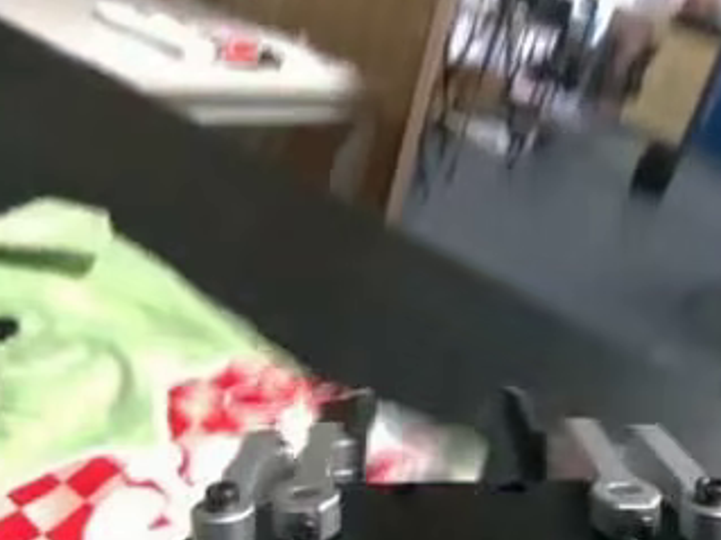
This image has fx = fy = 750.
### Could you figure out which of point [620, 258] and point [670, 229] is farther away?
point [670, 229]

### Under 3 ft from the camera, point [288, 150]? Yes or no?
no

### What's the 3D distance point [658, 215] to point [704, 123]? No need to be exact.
10 ft

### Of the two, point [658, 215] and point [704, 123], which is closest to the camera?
point [658, 215]

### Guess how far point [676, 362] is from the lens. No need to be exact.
8 ft

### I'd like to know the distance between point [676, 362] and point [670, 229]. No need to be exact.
6 ft

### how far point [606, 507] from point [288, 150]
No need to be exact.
4 ft

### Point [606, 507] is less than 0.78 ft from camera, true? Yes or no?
yes

